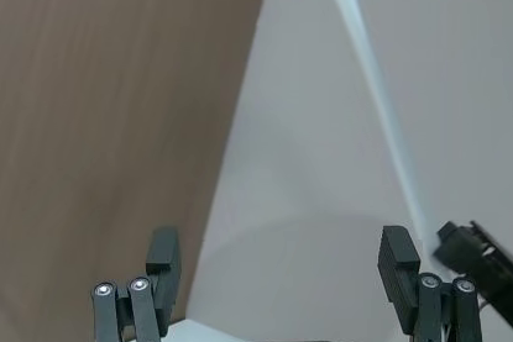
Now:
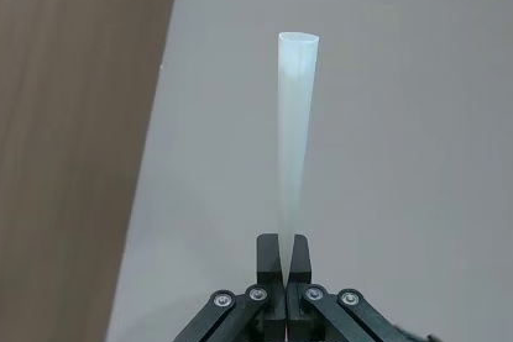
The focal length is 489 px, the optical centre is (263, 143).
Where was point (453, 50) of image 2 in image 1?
out of view
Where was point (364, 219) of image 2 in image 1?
[447, 159]
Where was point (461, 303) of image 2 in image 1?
out of view
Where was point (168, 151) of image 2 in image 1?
[264, 84]
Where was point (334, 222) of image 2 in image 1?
[416, 160]
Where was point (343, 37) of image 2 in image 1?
out of view
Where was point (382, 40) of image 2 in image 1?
out of view
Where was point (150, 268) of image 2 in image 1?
[241, 189]
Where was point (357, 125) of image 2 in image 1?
[449, 67]
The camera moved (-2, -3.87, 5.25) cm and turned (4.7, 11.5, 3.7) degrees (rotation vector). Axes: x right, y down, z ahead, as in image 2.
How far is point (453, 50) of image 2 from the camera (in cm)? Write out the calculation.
Same point in image 1: out of view, so can't triangulate
Estimated depth ≈ 73.6 cm
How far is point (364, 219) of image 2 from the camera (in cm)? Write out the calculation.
Same point in image 1: (447, 159)
Lens distortion: small
Corrected for the turn = (447, 159) rotated by (-4.7, -11.5, -3.7) degrees = (344, 189)
Disparity in y = 189 − 219 = -30 px
Pixels from centre = 189 − 143 = 46 px
Depth = (focal length × move down − pixels from centre × move ahead) ÷ disparity = (489 × (-3.87) − 46 × 5.25) ÷ (-30) = (-1892.43 − 241.5) ÷ (-30) = -2133.93 ÷ (-30) = 71.1 cm
